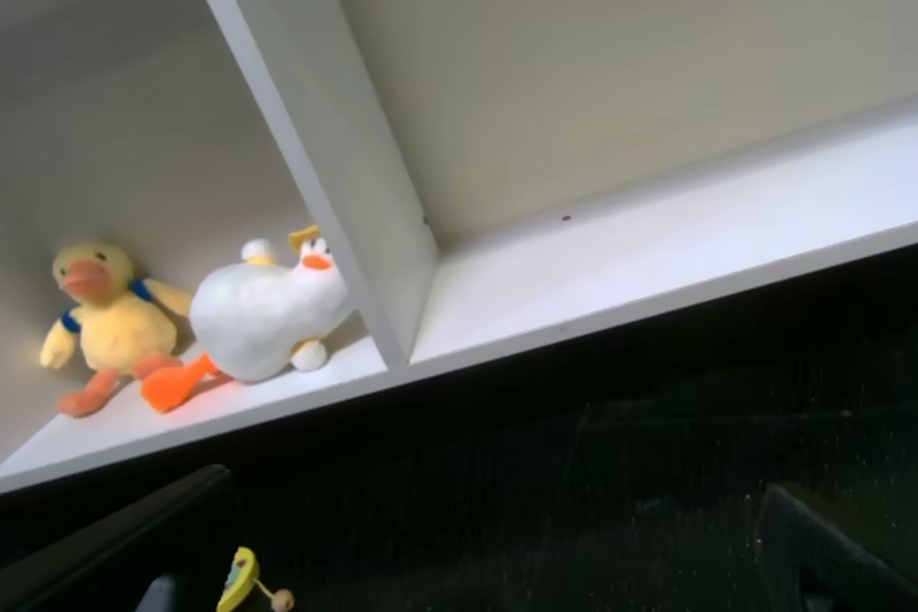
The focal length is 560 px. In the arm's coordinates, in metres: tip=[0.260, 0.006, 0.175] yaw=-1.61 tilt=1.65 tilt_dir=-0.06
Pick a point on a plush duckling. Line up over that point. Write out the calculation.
Plush duckling: pixel (111, 315)
Going straight down, the gripper lands: below the image
Offset right in the image ≈ -0.344 m
Offset up in the image ≈ 0.267 m
Image right, in the arm's axes = (cos(yaw), sin(yaw)) = (cos(-1.61), sin(-1.61)) = (-0.039, -0.999)
Image up, in the arm's axes = (-sin(yaw), cos(yaw)) = (0.999, -0.039)
Move = offset right × image right + offset up × image up = -0.344 × (-0.039, -0.999) + 0.267 × (0.999, -0.039) = (0.280, 0.333) m
New position = tip + move = (0.260, 0.006) + (0.280, 0.333) = (0.540, 0.339) m
Distance to move = √(0.280² + 0.333²) = 0.435 m
Lined up before the move (within 0.02 m)? 0.435 ≥ 0.02, so no
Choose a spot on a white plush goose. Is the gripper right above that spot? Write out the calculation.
White plush goose: pixel (264, 323)
Going straight down, the gripper lands: below the image
Offset right in the image ≈ -0.179 m
Offset up in the image ≈ 0.197 m
Image right, in the arm's axes = (cos(yaw), sin(yaw)) = (cos(-1.61), sin(-1.61)) = (-0.039, -0.999)
Image up, in the arm's axes = (-sin(yaw), cos(yaw)) = (0.999, -0.039)
Move = offset right × image right + offset up × image up = -0.179 × (-0.039, -0.999) + 0.197 × (0.999, -0.039) = (0.204, 0.171) m
New position = tip + move = (0.260, 0.006) + (0.204, 0.171) = (0.464, 0.177) m
Distance to move = √(0.204² + 0.171²) = 0.266 m
Lined up (within 0.02 m)? 0.266 ≥ 0.02, so no
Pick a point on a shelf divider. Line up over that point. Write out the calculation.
Shelf divider: pixel (332, 170)
Going straight down, the gripper lands: below the image
Offset right in the image ≈ -0.098 m
Offset up in the image ≈ 0.202 m
Image right, in the arm's axes = (cos(yaw), sin(yaw)) = (cos(-1.61), sin(-1.61)) = (-0.039, -0.999)
Image up, in the arm's axes = (-sin(yaw), cos(yaw)) = (0.999, -0.039)
Move = offset right × image right + offset up × image up = -0.098 × (-0.039, -0.999) + 0.202 × (0.999, -0.039) = (0.206, 0.090) m
New position = tip + move = (0.260, 0.006) + (0.206, 0.090) = (0.466, 0.096) m
Distance to move = √(0.206² + 0.090²) = 0.225 m
Lined up before the move (within 0.02 m)? 0.225 ≥ 0.02, so no
